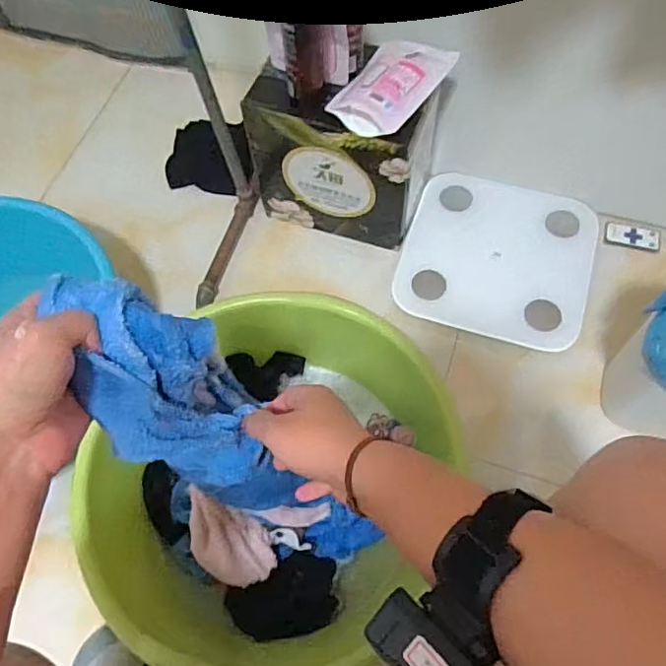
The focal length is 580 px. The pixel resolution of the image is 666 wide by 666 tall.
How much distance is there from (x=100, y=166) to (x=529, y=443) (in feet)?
2.884

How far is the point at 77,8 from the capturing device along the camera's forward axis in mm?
1225

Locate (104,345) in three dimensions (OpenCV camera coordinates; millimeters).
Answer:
(-133, 7, 337)

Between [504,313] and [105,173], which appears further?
[105,173]

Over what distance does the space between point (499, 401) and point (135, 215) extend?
691mm

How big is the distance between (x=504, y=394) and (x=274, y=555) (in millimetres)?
408

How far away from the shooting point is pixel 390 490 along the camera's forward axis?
337 mm

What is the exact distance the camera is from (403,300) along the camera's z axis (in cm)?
91.1

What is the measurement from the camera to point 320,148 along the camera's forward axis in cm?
82.7

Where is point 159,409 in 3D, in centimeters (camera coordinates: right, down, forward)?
(-11.2, 4.9, 37.1)

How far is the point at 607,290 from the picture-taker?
913mm

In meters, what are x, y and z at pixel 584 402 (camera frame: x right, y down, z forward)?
(0.367, 0.101, 0.845)

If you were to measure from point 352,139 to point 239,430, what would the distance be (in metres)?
0.485

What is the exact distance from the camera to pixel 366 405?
0.842 metres

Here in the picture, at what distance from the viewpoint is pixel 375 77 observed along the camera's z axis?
2.516 feet

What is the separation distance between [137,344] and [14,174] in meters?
0.920

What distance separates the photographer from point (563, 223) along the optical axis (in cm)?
95.8

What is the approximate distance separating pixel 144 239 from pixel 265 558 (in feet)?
1.913

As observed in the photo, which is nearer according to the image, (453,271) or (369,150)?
(369,150)

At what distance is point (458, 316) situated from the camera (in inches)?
35.49

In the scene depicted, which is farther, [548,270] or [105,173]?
[105,173]

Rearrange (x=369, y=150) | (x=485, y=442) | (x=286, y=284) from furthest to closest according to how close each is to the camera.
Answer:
(x=286, y=284) > (x=485, y=442) > (x=369, y=150)

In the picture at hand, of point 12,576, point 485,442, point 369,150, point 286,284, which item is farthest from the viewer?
point 286,284
